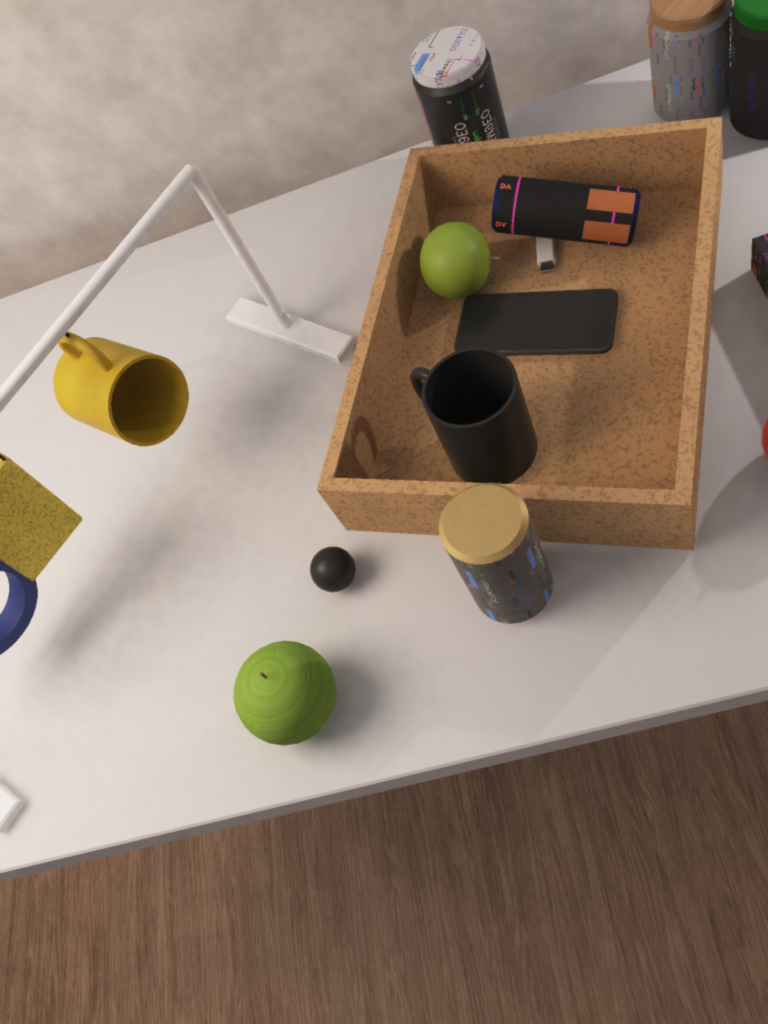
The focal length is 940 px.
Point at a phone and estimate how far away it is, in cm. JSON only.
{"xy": [539, 322], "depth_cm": 88.1}
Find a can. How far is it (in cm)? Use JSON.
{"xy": [565, 210], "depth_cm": 86.9}
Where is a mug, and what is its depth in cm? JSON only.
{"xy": [135, 395], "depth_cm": 87.8}
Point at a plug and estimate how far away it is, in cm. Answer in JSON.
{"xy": [545, 254], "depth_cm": 91.8}
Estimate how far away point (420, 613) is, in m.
0.787
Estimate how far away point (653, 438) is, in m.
0.795
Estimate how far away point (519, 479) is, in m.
0.816
